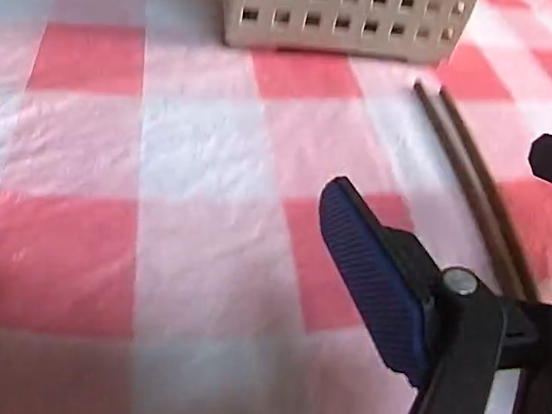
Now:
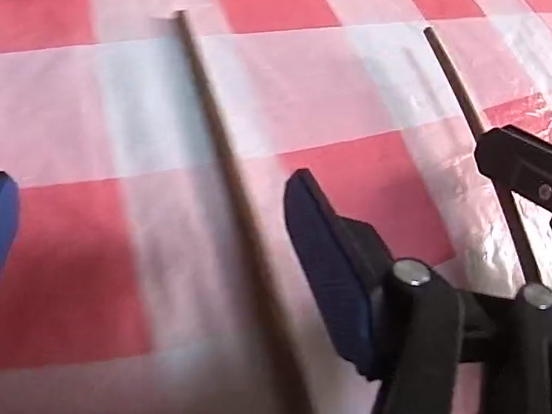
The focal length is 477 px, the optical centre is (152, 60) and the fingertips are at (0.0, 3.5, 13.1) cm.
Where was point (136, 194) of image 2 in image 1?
[415, 205]
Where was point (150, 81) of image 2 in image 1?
[410, 130]
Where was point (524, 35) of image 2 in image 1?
out of view
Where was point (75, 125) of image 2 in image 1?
[366, 156]
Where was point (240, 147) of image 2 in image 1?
[477, 181]
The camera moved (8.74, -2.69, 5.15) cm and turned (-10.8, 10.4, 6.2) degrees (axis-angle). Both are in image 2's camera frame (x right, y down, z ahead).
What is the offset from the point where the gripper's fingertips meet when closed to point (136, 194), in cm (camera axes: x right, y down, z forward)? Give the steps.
In image 1: (415, 205)
Lens distortion: too large to triangulate
Depth by eye ≈ 14.8 cm
Right of the camera = (x − centre x) × depth ÷ focal length = (136 − 152) × 14.8 ÷ 477 = -0.5 cm
Down from the camera = (y − centre y) × depth ÷ focal length = (194 − 60) × 14.8 ÷ 477 = 4.2 cm
From the fingertips = (right, down, depth) − fingertips = (-0.5, 4.2, 14.8) − (0.0, 3.5, 13.1) = (-0.5, 0.7, 1.7) cm
Between the fingers? maybe
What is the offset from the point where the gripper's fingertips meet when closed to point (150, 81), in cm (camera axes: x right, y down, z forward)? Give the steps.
In image 1: (410, 130)
Lens distortion: too large to triangulate
Depth by eye ≈ 17.8 cm
Right of the camera = (x − centre x) × depth ÷ focal length = (150 − 152) × 17.8 ÷ 477 = -0.1 cm
Down from the camera = (y − centre y) × depth ÷ focal length = (81 − 60) × 17.8 ÷ 477 = 0.8 cm
From the fingertips = (right, down, depth) − fingertips = (-0.1, 0.8, 17.8) − (0.0, 3.5, 13.1) = (-0.1, -2.7, 4.7) cm
Between the fingers? no
